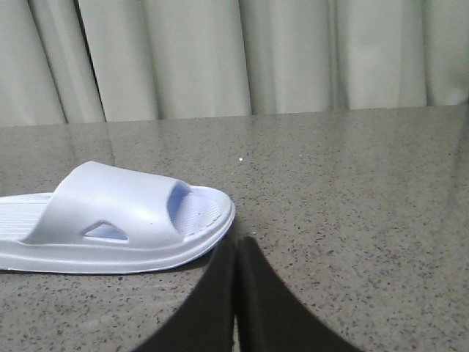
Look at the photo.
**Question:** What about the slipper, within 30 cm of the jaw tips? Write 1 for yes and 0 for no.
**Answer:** 1

